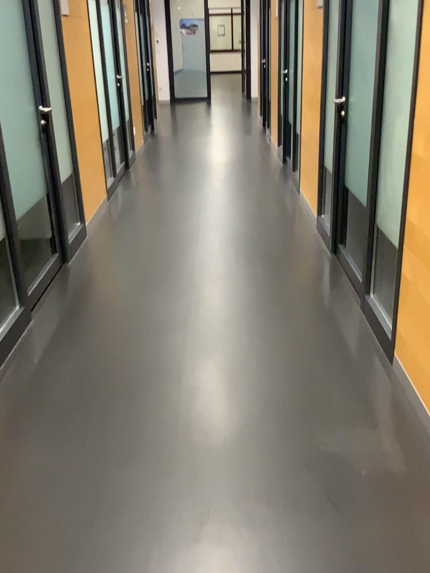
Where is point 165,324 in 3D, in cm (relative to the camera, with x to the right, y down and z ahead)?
(-26, 20, 329)

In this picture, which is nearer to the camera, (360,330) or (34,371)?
(34,371)

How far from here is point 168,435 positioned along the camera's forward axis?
237 cm

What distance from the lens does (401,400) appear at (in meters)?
2.51

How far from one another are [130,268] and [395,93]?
82.9 inches

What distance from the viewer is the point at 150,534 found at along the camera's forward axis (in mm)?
1905

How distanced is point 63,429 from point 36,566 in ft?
2.23

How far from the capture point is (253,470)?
215cm

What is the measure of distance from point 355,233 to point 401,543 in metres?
1.91

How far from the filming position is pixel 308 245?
441cm

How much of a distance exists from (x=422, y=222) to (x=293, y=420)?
35.5 inches

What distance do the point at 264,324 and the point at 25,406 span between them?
1.27 m

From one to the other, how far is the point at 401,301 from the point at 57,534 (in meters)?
1.61

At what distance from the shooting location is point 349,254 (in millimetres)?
3632

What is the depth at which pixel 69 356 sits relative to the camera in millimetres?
3005

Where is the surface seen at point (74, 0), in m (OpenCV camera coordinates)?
(-1.03, -2.09, 4.53)

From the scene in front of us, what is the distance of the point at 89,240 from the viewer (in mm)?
4656

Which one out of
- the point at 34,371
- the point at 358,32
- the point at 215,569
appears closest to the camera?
the point at 215,569

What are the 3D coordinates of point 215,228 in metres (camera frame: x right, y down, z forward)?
(0.00, -0.45, 4.82)

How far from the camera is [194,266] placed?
408 cm

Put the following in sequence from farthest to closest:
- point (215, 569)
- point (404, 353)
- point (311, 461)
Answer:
point (404, 353) > point (311, 461) > point (215, 569)

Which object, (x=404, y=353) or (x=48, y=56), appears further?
(x=48, y=56)
